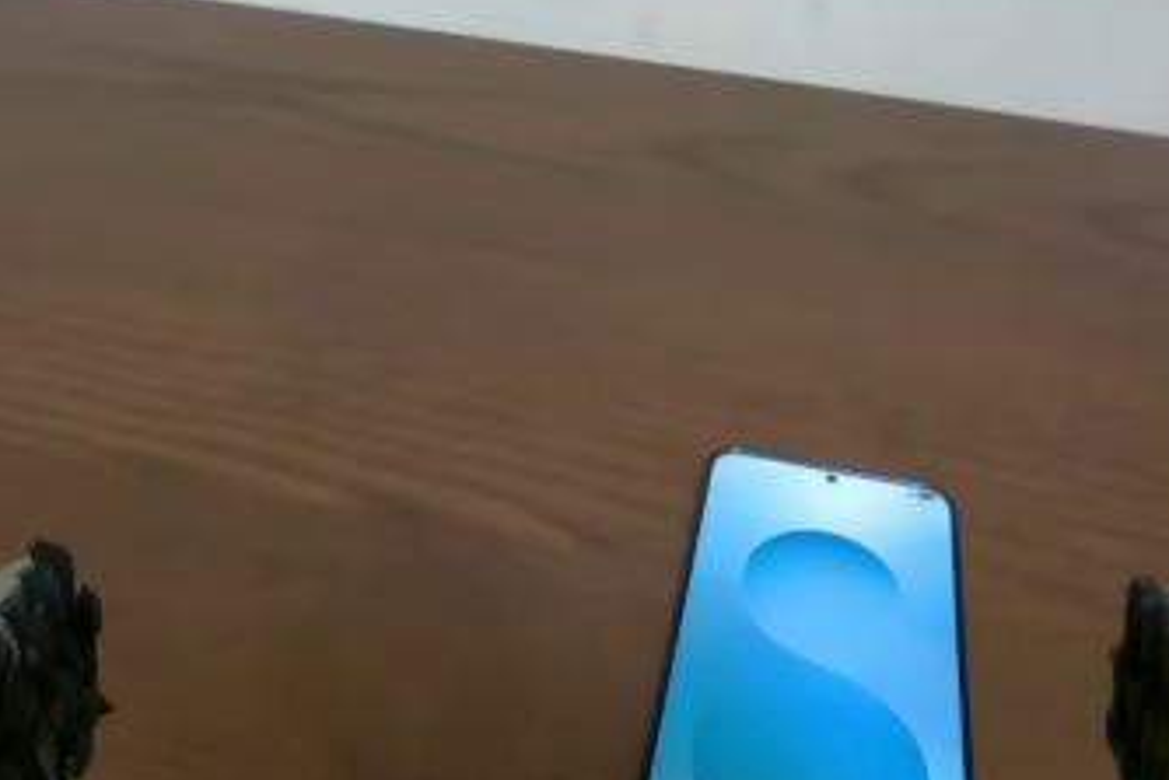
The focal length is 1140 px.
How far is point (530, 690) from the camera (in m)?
0.283
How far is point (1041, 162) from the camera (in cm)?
55.9
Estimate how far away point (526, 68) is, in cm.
59.7
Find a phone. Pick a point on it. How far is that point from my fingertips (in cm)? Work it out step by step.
Where the fingertips would meet: pixel (606, 652), depth ≈ 9.5 cm
Phone: pixel (806, 778), depth ≈ 26.0 cm
Forward = object depth - fingertip depth = 26.0 - 9.5 = 16.5 cm
Right of the fingertips ≈ 4.4 cm
Down from the fingertips ≈ 8.8 cm
Straight-line distance = √(forward² + right² + down²) = √(16.5² + 4.4² + 8.8²) = 19.2 cm
